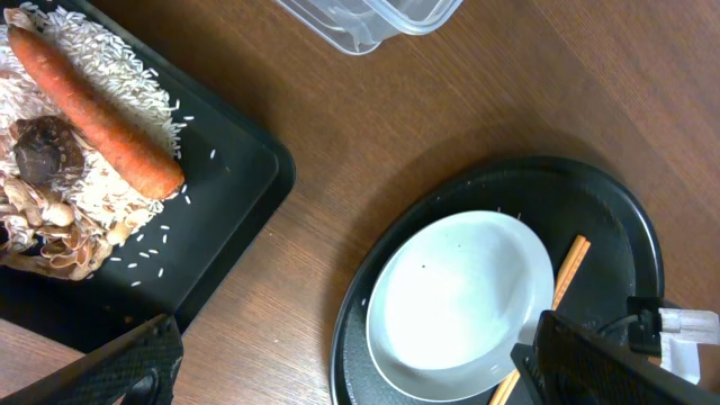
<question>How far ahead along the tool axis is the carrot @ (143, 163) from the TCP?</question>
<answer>14.3 cm ahead.</answer>
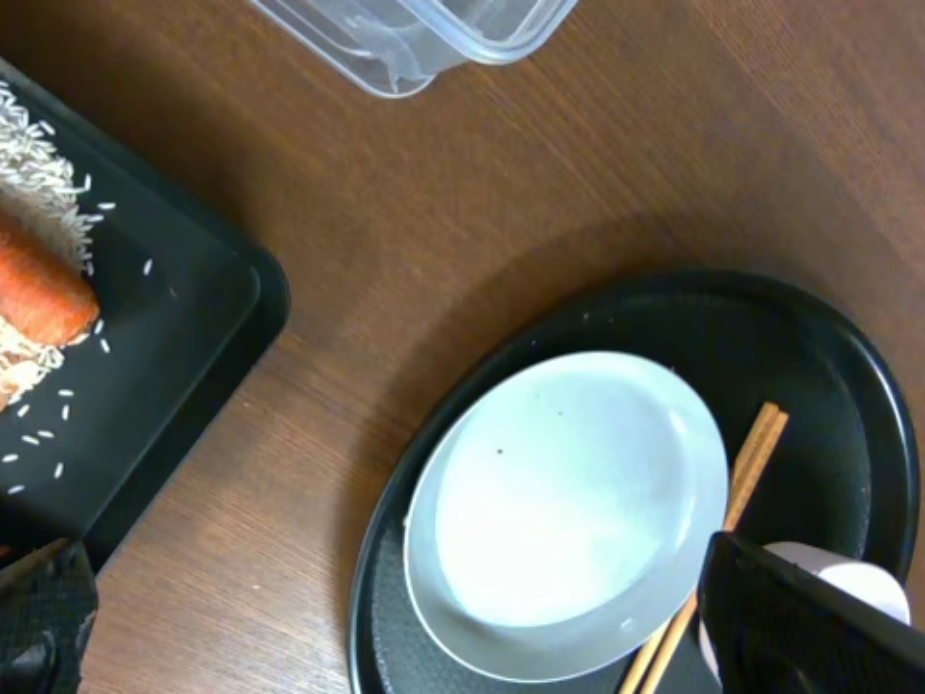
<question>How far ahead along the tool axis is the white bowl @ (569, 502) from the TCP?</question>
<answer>20.1 cm ahead.</answer>
